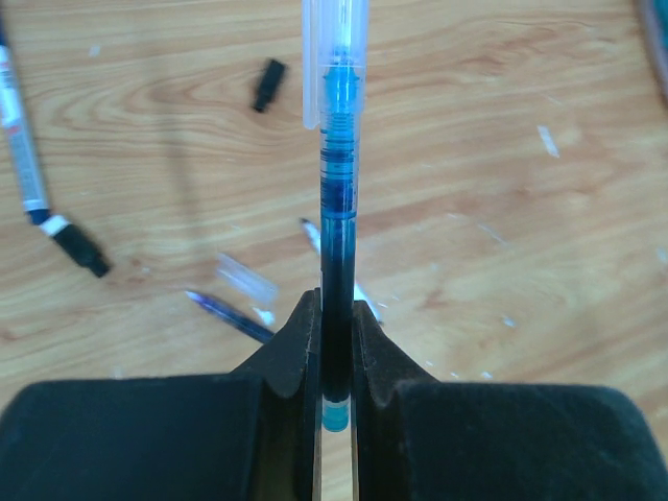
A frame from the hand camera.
Who's farther from the camera here, the spot at (456, 479) or the spot at (430, 120)?
Answer: The farther one is the spot at (430, 120).
If I'm looking through this camera, how far away is the spot at (216, 103)? A rough figure will do.
Answer: It's about 26 centimeters away.
Estimate depth: the spot at (221, 278). A rough figure will do.
Answer: Its depth is about 26 centimeters.
I want to know how far the spot at (412, 343) is from the camera. A rough figure will do.
Answer: Its depth is about 28 centimeters.
What's the depth to the spot at (278, 176)? A rough figure will do.
Answer: I'd say 27 centimeters.
How far does the camera sit from the spot at (396, 275)? A rough figure will do.
Answer: I'd say 28 centimeters.
How far is the spot at (396, 275) to the spot at (412, 343)? A rough figure will do.
Answer: Looks like 5 centimeters.
